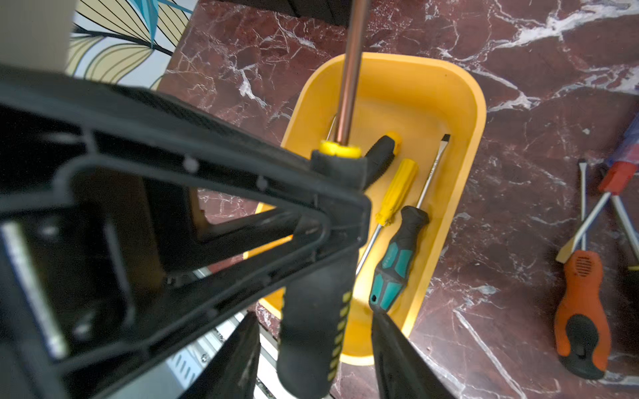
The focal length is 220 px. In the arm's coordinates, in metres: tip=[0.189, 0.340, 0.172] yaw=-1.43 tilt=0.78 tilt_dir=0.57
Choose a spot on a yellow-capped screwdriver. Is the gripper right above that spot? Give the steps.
Yellow-capped screwdriver: pixel (407, 172)
Where the gripper would land: (315, 324)
Gap right in the image ≈ 0.044 m
Gap up in the image ≈ 0.102 m
Image right, in the arm's axes = (cos(yaw), sin(yaw)) = (cos(-1.43), sin(-1.43)) = (0.140, -0.990)
Image up, in the arm's axes = (-sin(yaw), cos(yaw)) = (0.990, 0.140)
Move = gap right · image right + gap up · image up = 0.044 · (0.140, -0.990) + 0.102 · (0.990, 0.140) = (0.107, -0.029) m
New position = tip + move = (0.189, 0.340) + (0.107, -0.029) = (0.296, 0.311) m
Length of the move = √(0.107² + (-0.029)²) = 0.111 m
Lined up (within 0.02 m)? 0.111 ≥ 0.02, so no
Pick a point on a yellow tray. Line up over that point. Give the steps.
Yellow tray: pixel (420, 97)
Where the gripper would land: (315, 324)
Gap right in the image ≈ 0.061 m
Gap up in the image ≈ 0.170 m
Image right, in the arm's axes = (cos(yaw), sin(yaw)) = (cos(-1.43), sin(-1.43)) = (0.140, -0.990)
Image up, in the arm's axes = (-sin(yaw), cos(yaw)) = (0.990, 0.140)
Move = gap right · image right + gap up · image up = 0.061 · (0.140, -0.990) + 0.170 · (0.990, 0.140) = (0.177, -0.037) m
New position = tip + move = (0.189, 0.340) + (0.177, -0.037) = (0.366, 0.303) m
Length of the move = √(0.177² + (-0.037)²) = 0.181 m
Lined up before the move (within 0.02 m)? 0.181 ≥ 0.02, so no
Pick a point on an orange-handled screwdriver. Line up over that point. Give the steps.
Orange-handled screwdriver: pixel (575, 351)
Where the gripper would land: (315, 324)
Gap right in the image ≈ 0.145 m
Gap up in the image ≈ -0.035 m
Image right, in the arm's axes = (cos(yaw), sin(yaw)) = (cos(-1.43), sin(-1.43)) = (0.140, -0.990)
Image up, in the arm's axes = (-sin(yaw), cos(yaw)) = (0.990, 0.140)
Move = gap right · image right + gap up · image up = 0.145 · (0.140, -0.990) + (-0.035) · (0.990, 0.140) = (-0.014, -0.148) m
New position = tip + move = (0.189, 0.340) + (-0.014, -0.148) = (0.175, 0.192) m
Length of the move = √((-0.014)² + (-0.148)²) = 0.149 m
Lined up before the move (within 0.02 m)? 0.149 ≥ 0.02, so no
